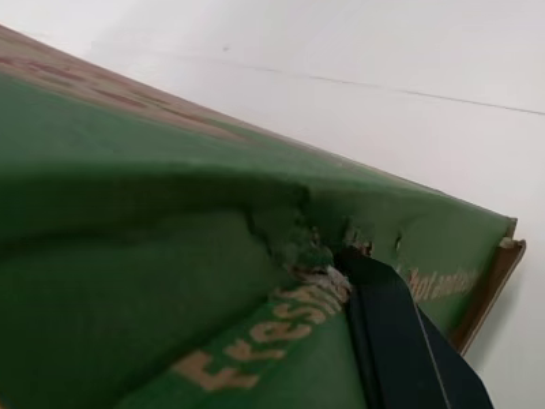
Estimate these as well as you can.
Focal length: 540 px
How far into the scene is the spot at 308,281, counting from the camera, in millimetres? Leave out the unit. 77
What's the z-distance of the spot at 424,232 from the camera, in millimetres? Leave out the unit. 126
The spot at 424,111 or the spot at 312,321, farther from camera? spot at 424,111
